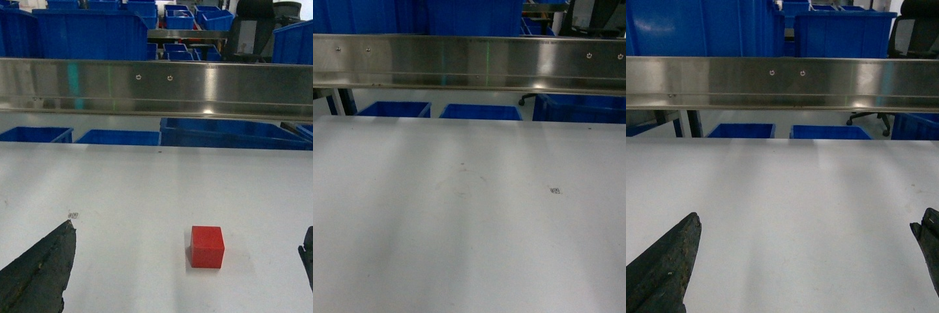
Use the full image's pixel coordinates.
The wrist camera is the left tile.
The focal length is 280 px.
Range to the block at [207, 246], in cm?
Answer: ~31.3 cm.
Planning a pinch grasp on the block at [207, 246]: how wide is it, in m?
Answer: ~0.038 m.
